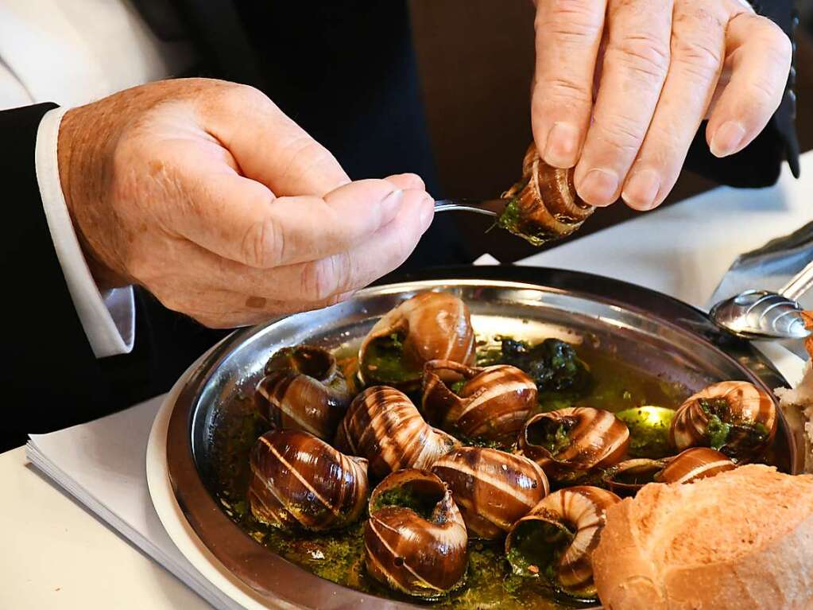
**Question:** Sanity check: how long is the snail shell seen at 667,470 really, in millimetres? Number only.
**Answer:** 38

